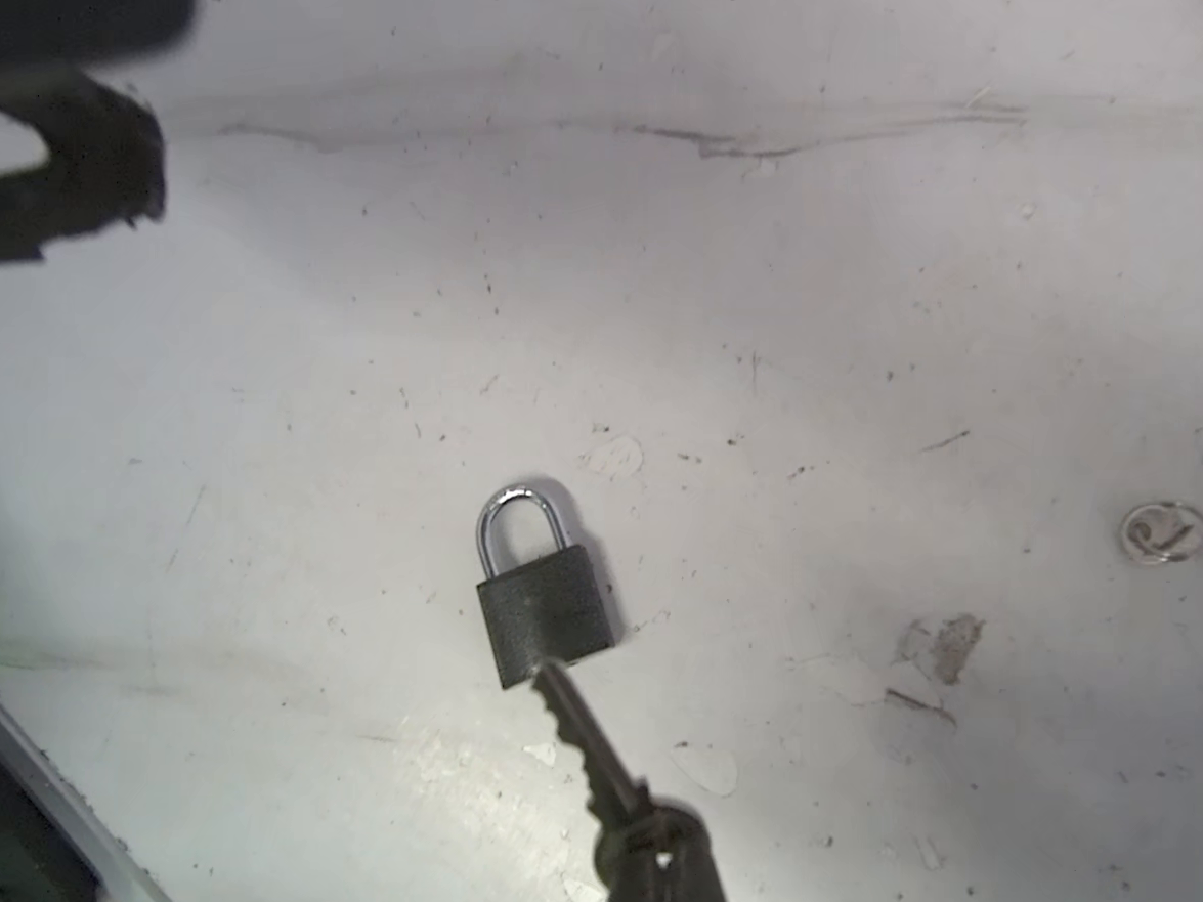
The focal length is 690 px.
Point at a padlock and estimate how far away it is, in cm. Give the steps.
Pixel: (544, 612)
Edges: (477, 596), (591, 563)
Size in the image = √((591 - 477)² + (596 - 563)²) = 119 px
Actual size ≈ 3.3 cm
Distance = focal length × actual size / size in the image = 690 × 3.3 / 119 = 19.1 cm
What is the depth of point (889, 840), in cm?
17.3
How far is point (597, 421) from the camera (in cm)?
20.5
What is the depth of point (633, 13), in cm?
22.9
